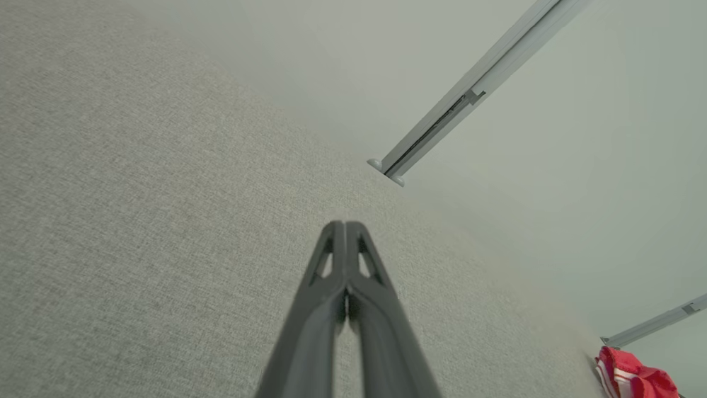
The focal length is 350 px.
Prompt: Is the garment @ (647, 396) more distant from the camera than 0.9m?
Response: no

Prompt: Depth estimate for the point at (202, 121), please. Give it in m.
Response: It's roughly 0.306m from the lens.

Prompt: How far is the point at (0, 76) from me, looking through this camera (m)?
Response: Roughly 0.214m from the viewpoint.

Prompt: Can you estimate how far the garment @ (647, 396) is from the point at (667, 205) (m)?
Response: roughly 0.632m

